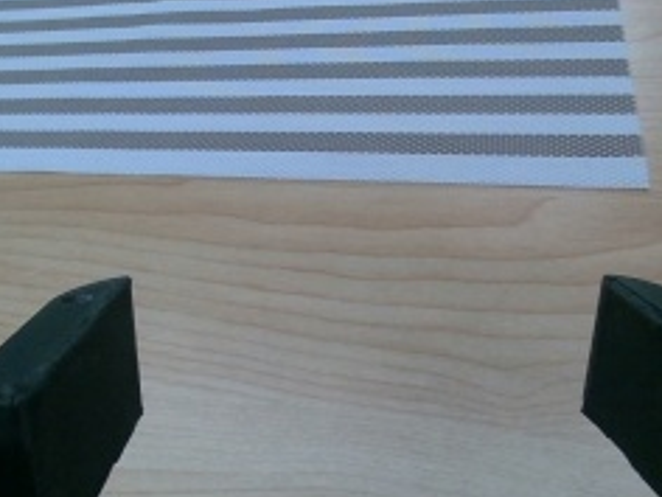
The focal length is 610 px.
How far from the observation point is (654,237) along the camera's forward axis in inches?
7.63

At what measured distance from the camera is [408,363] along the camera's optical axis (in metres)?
0.179

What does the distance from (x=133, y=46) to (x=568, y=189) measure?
0.718 feet

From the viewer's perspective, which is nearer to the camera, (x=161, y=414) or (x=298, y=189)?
(x=161, y=414)

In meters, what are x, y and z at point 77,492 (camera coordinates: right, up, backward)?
(-0.032, -0.030, -0.073)

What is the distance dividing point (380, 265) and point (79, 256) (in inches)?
4.38

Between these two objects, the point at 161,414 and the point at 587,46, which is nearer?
the point at 161,414

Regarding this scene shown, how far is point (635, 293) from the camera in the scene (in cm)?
8.7

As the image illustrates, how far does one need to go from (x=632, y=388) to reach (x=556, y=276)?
0.108 metres

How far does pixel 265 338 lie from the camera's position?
0.191 m

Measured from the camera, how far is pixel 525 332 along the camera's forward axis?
180 mm

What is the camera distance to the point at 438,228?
0.208 meters

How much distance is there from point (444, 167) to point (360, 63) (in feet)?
0.243

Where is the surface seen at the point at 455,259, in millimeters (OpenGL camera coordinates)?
(40, -4, -199)

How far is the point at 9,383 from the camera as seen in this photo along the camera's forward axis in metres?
0.064

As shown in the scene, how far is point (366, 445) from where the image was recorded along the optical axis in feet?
0.542

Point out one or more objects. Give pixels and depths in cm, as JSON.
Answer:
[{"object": "placemat", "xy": [211, 65], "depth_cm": 28.5}]

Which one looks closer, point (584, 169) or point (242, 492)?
point (242, 492)
